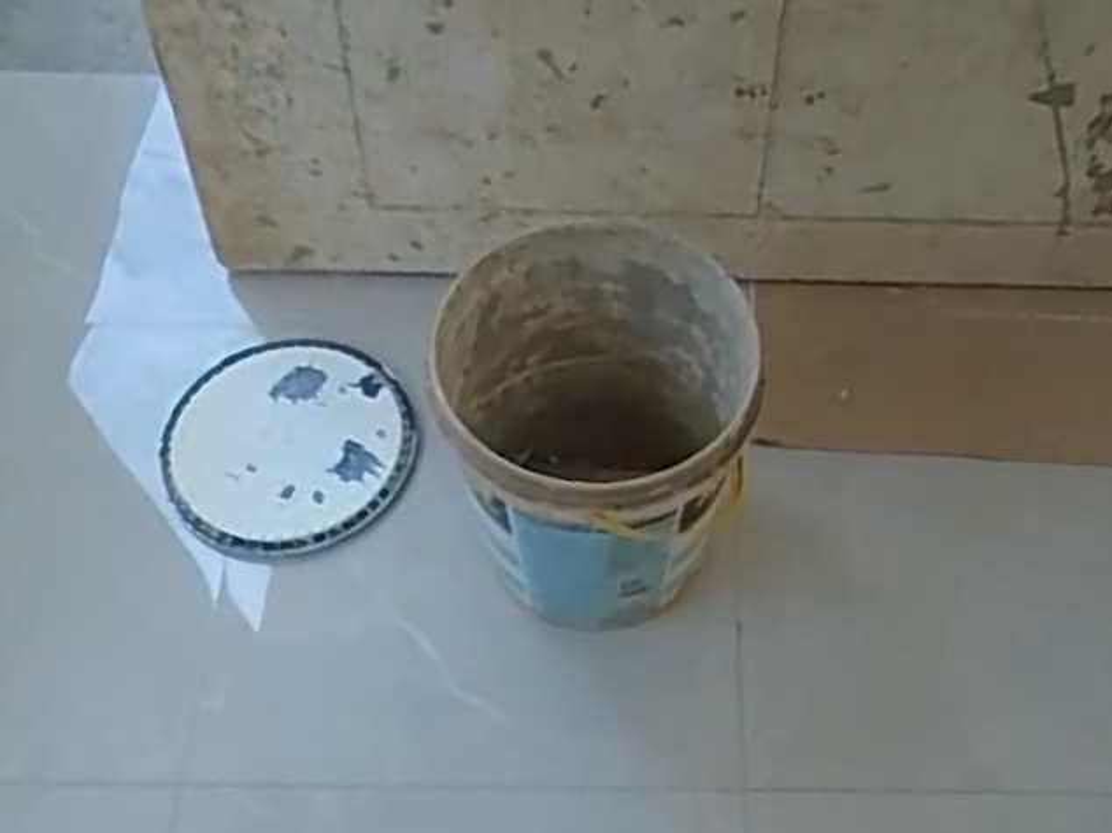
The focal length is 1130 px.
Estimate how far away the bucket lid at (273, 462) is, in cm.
139.0
